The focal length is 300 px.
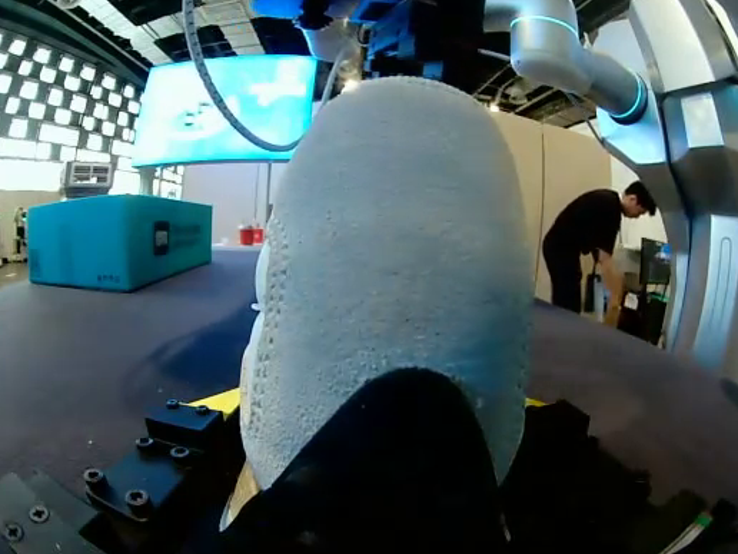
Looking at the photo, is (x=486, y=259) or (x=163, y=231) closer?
(x=486, y=259)

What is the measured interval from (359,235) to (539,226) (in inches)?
101.91

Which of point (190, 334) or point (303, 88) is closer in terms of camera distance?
point (190, 334)

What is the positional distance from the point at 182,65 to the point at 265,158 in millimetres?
834

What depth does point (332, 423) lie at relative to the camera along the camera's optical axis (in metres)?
0.061

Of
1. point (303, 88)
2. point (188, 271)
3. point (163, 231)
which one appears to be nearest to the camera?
point (163, 231)

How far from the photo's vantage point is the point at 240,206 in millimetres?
2340

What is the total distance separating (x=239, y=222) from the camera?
92.73 inches

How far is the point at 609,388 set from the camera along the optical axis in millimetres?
156

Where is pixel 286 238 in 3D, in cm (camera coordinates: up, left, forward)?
(0.9, 1.9, 6.8)

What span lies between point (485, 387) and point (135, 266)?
46.3 centimetres

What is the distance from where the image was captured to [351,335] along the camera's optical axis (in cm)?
6.5

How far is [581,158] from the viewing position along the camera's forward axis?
6.710 feet

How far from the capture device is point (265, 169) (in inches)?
90.34

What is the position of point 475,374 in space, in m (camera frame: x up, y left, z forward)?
(-0.023, -0.025, 0.065)

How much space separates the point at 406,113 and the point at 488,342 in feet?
0.189

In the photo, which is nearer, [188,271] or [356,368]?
[356,368]

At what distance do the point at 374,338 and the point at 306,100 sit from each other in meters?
1.665

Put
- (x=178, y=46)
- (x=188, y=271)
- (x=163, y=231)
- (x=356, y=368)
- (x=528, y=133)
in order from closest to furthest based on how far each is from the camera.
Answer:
(x=356, y=368) → (x=163, y=231) → (x=188, y=271) → (x=528, y=133) → (x=178, y=46)

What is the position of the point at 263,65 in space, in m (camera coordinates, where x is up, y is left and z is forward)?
(1.159, 0.578, 1.290)

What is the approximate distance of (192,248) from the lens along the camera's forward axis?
559 millimetres

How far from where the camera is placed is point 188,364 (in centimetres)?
17.8

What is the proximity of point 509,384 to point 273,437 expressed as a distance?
61 mm
